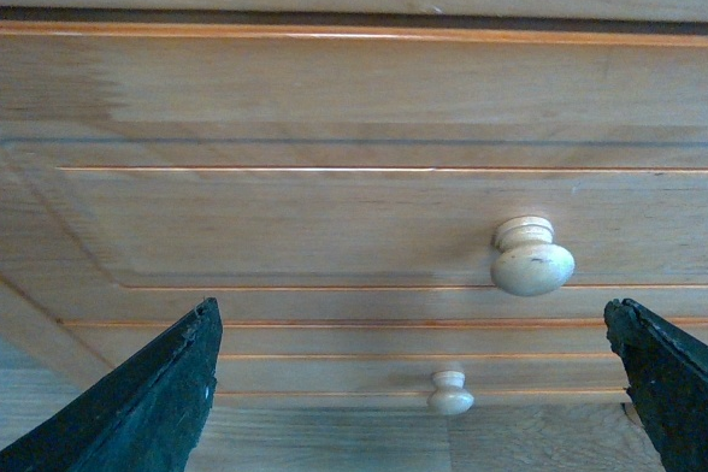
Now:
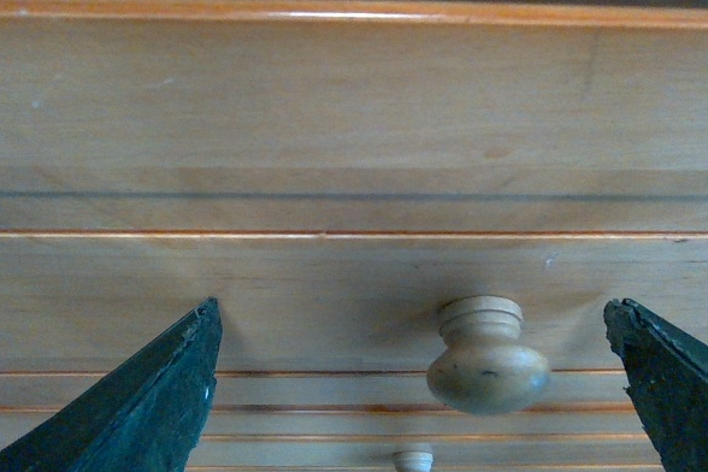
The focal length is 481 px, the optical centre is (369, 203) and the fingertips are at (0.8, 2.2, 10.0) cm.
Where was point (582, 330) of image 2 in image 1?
[593, 247]
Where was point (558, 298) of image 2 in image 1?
[577, 219]
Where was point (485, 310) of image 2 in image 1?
[529, 224]
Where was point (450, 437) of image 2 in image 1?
[480, 356]
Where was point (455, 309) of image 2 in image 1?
[508, 226]
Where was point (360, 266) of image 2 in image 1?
[451, 192]
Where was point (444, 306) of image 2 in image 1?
[500, 224]
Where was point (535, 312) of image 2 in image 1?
[561, 230]
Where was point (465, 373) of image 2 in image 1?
[519, 261]
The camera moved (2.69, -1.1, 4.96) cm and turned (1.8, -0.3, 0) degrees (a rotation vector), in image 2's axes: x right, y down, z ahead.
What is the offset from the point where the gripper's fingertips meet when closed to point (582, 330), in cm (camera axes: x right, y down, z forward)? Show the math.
Same point in image 1: (593, 247)
Lens distortion: small
Without the rotation = (593, 247) rotated by (-1.8, 0.3, 0) degrees = (597, 262)
Disparity in y = 262 − 330 = -68 px
Pixels from centre = 262 − 203 = 59 px
Depth = (focal length × move down − pixels from centre × move ahead) ÷ disparity = (481 × (-1.1) − 59 × 4.96) ÷ (-68) = (-529.1 − 292.64) ÷ (-68) = -821.74 ÷ (-68) = 12.1 cm
Right of the camera = (x − centre x) × depth ÷ focal length = (582 − 369) × 12.1 ÷ 481 = 5.4 cm
Down from the camera = (y − centre y) × depth ÷ focal length = (330 − 203) × 12.1 ÷ 481 = 3.2 cm
Offset = (right, down, depth) − fingertips = (5.4, 3.2, 12.1) − (0.8, 2.2, 10.0) = (4.6, 1.0, 2.1) cm
Between the fingers? no
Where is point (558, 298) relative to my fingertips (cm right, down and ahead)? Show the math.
Same point in image 1: (577, 219)
Lens distortion: small
Without the rotation = (577, 219) rotated by (-1.8, 0.3, 0) degrees = (580, 234)
Disparity in y = 234 − 298 = -64 px
Pixels from centre = 234 − 203 = 31 px
Depth = (focal length × move down − pixels from centre × move ahead) ÷ disparity = (481 × (-1.1) − 31 × 4.96) ÷ (-64) = (-529.1 − 153.76) ÷ (-64) = -682.86 ÷ (-64) = 10.7 cm
Right of the camera = (x − centre x) × depth ÷ focal length = (558 − 369) × 10.7 ÷ 481 = 4.2 cm
Down from the camera = (y − centre y) × depth ÷ focal length = (298 − 203) × 10.7 ÷ 481 = 2.1 cm
Offset = (right, down, depth) − fingertips = (4.2, 2.1, 10.7) − (0.8, 2.2, 10.0) = (3.4, -0.1, 0.7) cm
Between the fingers? maybe
